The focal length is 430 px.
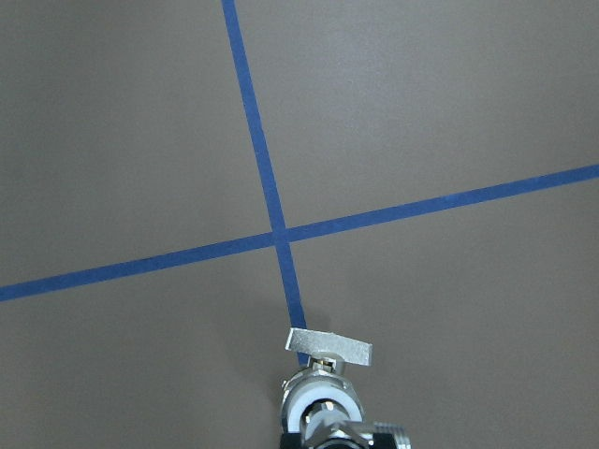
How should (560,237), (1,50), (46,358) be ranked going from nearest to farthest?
1. (46,358)
2. (560,237)
3. (1,50)

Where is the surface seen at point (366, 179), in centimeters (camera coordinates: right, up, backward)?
(4.9, 3.2, -31.7)

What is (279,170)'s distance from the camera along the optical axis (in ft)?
1.044

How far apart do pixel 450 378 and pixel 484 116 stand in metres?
0.194

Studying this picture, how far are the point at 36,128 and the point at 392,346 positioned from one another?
304 millimetres

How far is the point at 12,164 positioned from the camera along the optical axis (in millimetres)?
316

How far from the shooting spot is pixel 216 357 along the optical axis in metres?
0.291

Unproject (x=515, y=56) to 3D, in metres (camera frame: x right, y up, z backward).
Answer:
(0.170, 0.131, -0.340)

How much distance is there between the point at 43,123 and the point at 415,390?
0.329m

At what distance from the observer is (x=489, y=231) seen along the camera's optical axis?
0.311 meters

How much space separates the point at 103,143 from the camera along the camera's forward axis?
321 millimetres

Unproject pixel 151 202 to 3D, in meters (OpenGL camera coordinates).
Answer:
(-0.107, 0.015, -0.312)

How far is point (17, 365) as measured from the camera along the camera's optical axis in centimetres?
28.8

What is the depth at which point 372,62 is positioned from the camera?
33.7 cm

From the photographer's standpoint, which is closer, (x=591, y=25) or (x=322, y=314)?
(x=322, y=314)

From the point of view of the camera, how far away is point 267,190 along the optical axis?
0.314 m

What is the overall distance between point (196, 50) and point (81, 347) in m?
0.234

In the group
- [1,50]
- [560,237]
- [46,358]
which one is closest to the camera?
[46,358]

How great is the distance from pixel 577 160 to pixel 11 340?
1.390ft

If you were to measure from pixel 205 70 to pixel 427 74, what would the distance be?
172 mm

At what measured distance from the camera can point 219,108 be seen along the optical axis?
328mm

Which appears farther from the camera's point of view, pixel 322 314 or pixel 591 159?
pixel 591 159

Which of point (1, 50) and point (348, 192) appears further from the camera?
point (1, 50)
